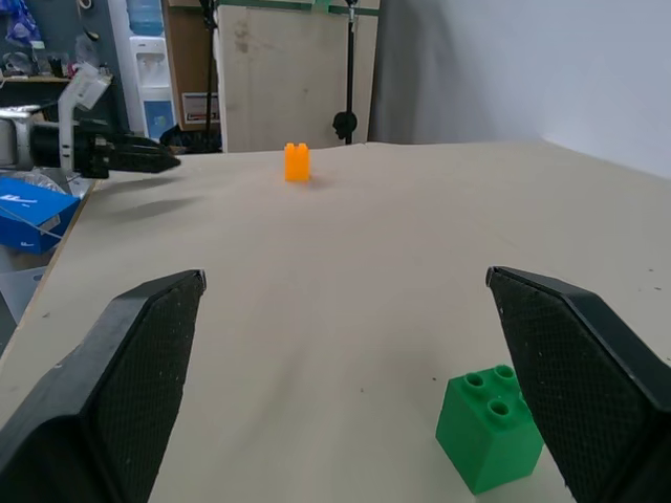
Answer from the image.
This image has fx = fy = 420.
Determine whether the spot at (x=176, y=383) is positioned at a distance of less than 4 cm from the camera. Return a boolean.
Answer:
False
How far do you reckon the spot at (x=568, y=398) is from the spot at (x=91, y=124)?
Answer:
From the spot at (x=568, y=398) to the spot at (x=91, y=124) it is 49.1 cm.
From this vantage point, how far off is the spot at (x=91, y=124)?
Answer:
The distance between the lens and the spot at (x=91, y=124) is 43.2 cm.
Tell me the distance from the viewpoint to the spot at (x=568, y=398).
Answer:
The range from the camera to the spot at (x=568, y=398) is 7.0 cm.
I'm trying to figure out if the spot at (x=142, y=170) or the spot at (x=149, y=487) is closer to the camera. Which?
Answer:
Measured from the camera, the closer of the spot at (x=142, y=170) and the spot at (x=149, y=487) is the spot at (x=149, y=487).
